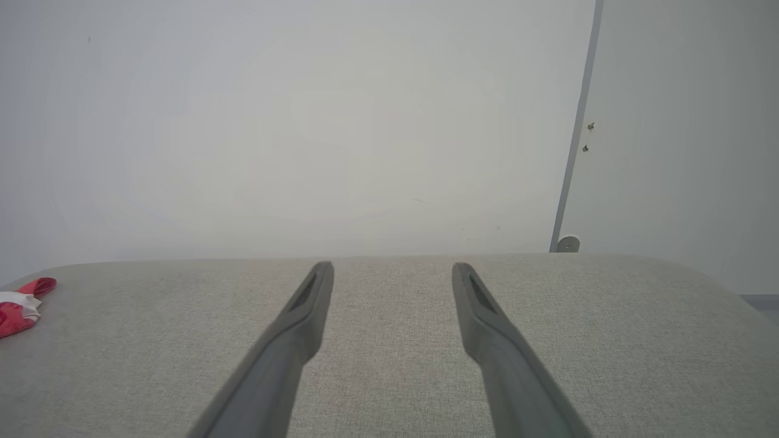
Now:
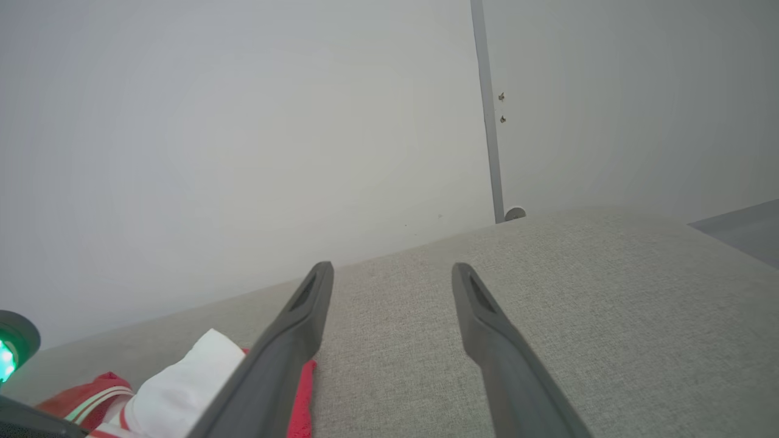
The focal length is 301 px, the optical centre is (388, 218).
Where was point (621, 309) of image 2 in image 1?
[675, 371]
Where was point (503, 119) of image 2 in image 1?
[585, 148]
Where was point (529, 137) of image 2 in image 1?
[606, 172]
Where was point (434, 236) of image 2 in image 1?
[486, 245]
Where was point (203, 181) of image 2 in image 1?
[289, 144]
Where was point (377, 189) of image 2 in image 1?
[444, 189]
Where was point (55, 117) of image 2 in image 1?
[173, 57]
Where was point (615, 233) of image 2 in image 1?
[680, 296]
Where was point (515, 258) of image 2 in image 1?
[577, 295]
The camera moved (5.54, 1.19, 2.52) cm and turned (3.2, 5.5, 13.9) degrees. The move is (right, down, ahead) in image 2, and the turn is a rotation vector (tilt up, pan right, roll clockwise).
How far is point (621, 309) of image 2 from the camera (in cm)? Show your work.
In image 1: (675, 371)
Lens distortion: too large to triangulate
Estimated depth ≈ 21.4 cm
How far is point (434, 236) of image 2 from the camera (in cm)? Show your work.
In image 1: (486, 245)
Lens distortion: small
With the camera's turn undone = (486, 245) rotated by (-3.2, -5.5, -13.9) degrees = (461, 241)
Disparity in x = 461 − 434 = 27 px
Pixels from centre = 461 − 388 = 73 px
Depth = (focal length × move right − pixels from centre × move ahead) ÷ disparity = (301 × 5.54 − 73 × 2.52) ÷ 27 = (1667.54 − 183.96) ÷ 27 = 1483.58 ÷ 27 = 54.9 cm
